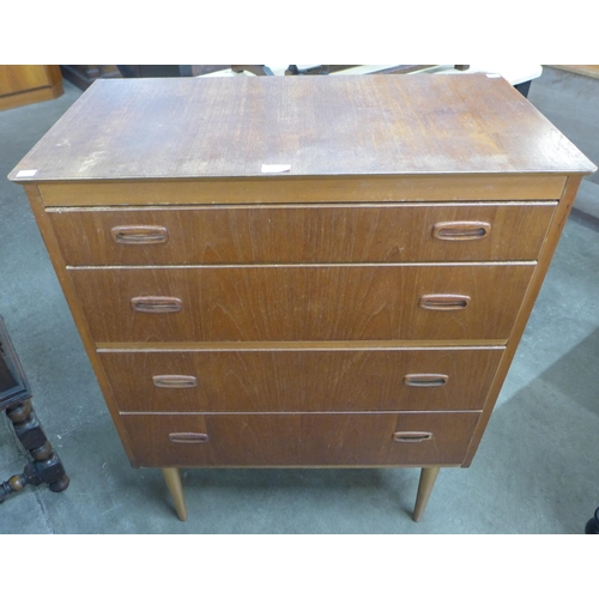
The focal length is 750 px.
[INFO] longest side of the third drawer seen at (300, 380): 62.1 cm
[INFO] the teak chest of drawers seen at (302, 261) camera distance: 107.9 cm
[INFO] the teak chest of drawers seen at (302, 261) width estimate: 73.8 cm
